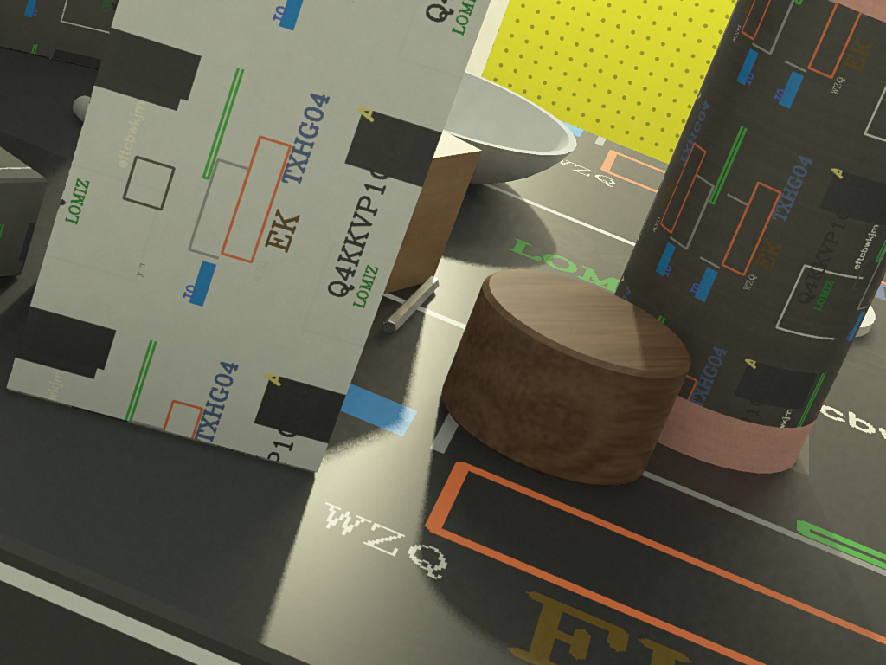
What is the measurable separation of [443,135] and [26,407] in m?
0.192

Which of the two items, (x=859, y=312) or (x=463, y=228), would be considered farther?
(x=463, y=228)

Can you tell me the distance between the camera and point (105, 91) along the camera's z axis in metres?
0.369

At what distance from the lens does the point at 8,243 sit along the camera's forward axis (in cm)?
44.1

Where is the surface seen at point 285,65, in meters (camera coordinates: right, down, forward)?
(-0.032, -0.055, 0.370)

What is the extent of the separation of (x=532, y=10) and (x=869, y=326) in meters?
2.073

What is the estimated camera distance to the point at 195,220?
0.382 metres

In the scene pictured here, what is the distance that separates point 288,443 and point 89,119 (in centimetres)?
8.6

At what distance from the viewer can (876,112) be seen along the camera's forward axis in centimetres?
46.2

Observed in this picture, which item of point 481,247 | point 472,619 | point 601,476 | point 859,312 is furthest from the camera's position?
point 481,247

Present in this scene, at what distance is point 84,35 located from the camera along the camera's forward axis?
62.6 centimetres

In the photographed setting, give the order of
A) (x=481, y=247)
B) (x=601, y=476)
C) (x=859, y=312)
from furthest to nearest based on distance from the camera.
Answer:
(x=481, y=247)
(x=859, y=312)
(x=601, y=476)

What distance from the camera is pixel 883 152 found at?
0.467m

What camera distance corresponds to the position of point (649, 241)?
19.79 inches

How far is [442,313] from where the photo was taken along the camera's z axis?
0.533 meters

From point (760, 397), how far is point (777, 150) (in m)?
0.069

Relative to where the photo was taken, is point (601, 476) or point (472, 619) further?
point (601, 476)

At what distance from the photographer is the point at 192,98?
371 mm

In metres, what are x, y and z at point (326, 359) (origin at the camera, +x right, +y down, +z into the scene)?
(-0.026, 0.006, 0.397)

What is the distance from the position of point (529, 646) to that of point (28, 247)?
167mm

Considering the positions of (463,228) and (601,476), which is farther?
(463,228)

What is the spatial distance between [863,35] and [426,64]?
0.139m

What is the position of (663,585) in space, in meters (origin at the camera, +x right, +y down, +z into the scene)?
(0.052, 0.059, 0.419)
